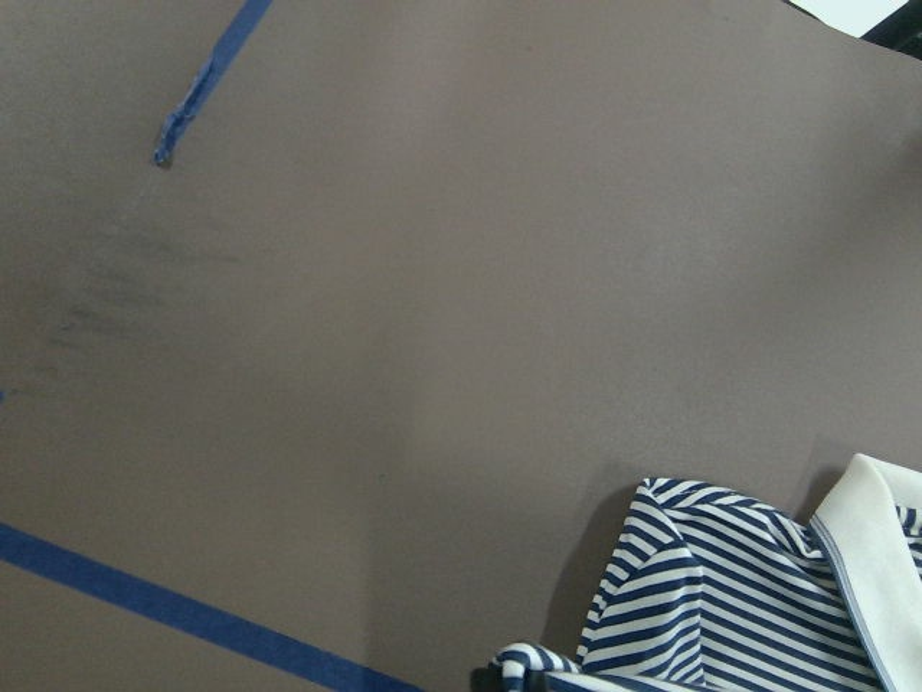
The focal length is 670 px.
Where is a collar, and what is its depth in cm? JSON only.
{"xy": [856, 522], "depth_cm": 27.0}
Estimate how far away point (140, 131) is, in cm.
27.2
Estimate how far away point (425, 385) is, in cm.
26.4
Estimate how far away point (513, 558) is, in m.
0.25
